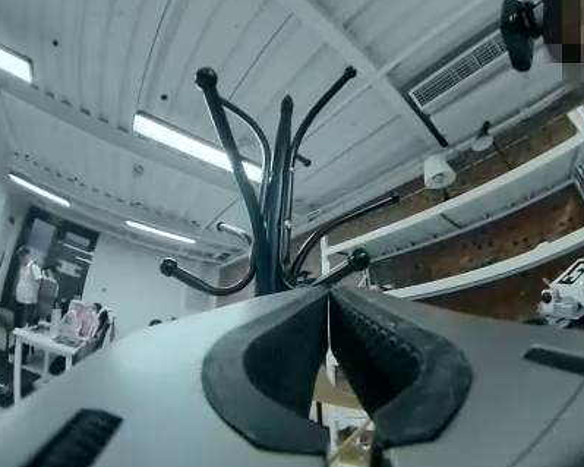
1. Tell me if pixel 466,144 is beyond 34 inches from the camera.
yep
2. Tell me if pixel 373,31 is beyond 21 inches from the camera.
yep
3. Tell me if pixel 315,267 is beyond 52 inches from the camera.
yep
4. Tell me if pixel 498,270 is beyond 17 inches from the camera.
yep
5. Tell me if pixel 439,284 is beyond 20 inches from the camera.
yep
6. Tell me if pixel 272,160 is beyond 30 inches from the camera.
nope
